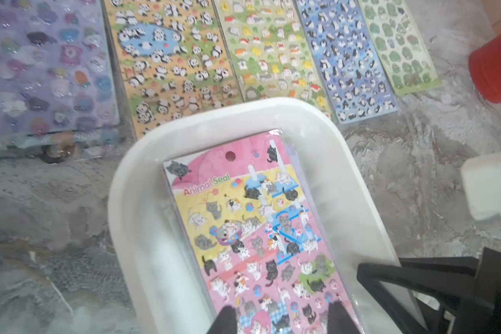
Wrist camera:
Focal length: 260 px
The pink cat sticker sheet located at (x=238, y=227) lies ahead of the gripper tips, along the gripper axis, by 9 centimetres.
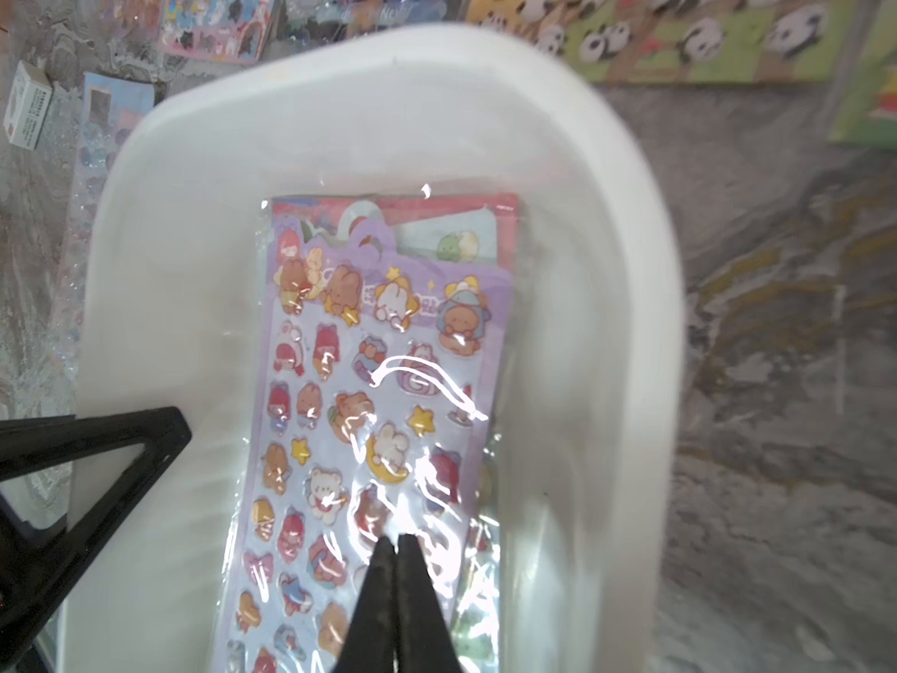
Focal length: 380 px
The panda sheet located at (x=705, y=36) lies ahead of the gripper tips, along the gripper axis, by 6 centimetres.
